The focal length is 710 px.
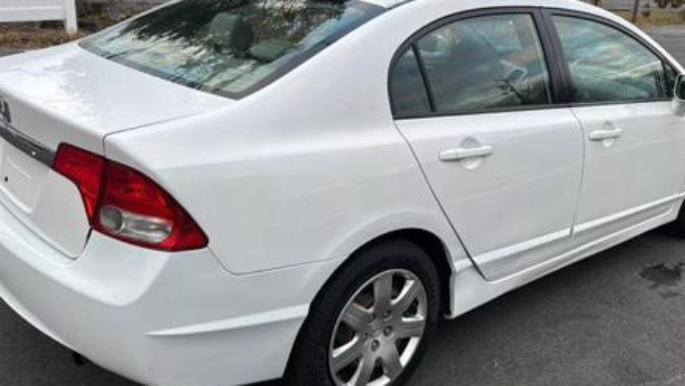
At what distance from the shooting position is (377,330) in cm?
264

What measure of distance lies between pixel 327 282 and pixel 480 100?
1019mm

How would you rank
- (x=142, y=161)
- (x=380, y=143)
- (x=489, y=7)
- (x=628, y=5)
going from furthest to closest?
(x=628, y=5)
(x=489, y=7)
(x=380, y=143)
(x=142, y=161)

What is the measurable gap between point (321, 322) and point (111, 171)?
0.83m

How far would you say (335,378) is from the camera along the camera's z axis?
2.55m

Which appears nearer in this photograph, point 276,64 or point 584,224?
point 276,64

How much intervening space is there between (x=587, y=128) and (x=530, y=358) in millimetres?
1074

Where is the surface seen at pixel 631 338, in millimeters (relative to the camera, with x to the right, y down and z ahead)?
(1360, 687, 3285)

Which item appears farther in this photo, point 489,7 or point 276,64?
point 489,7

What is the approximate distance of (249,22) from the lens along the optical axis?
2846 mm

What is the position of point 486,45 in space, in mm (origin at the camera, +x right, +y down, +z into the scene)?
(612, -625, 2960)

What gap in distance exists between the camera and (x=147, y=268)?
2087mm

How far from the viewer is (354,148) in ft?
7.76

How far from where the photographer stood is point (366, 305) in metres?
2.59

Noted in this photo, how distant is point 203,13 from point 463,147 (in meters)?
1.31

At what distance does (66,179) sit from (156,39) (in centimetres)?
95

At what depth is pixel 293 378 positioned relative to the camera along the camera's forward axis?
250 centimetres

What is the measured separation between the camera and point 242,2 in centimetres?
308

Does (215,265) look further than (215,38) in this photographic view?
No

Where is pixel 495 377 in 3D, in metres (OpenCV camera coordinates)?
(0.64, 0.77, 2.95)

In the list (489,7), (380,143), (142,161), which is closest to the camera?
(142,161)

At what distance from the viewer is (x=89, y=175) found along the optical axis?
7.06 ft

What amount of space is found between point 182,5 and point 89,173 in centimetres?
144
